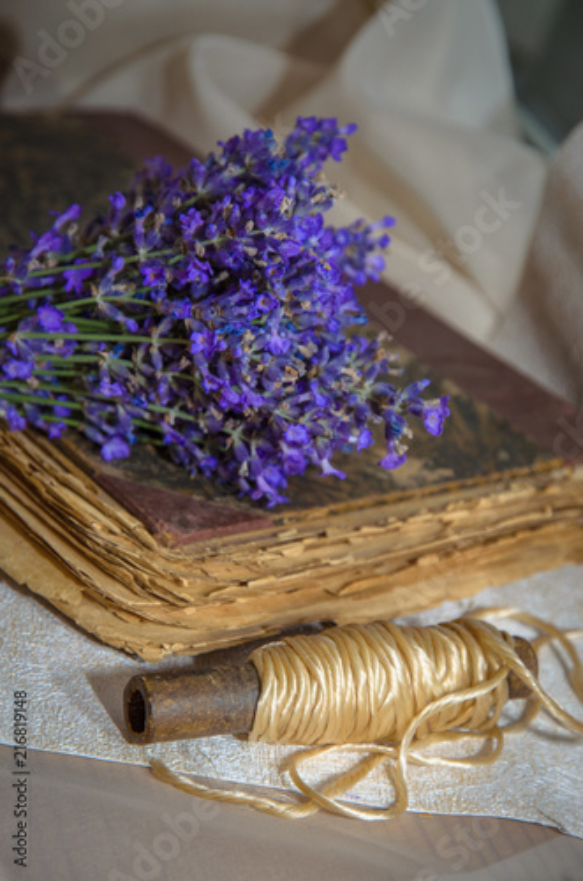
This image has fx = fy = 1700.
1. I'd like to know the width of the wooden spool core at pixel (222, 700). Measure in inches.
0.6 in
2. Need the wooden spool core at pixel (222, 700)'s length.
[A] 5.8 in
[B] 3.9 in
B
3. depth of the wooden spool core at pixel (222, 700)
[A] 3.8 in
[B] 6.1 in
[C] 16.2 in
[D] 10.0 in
C
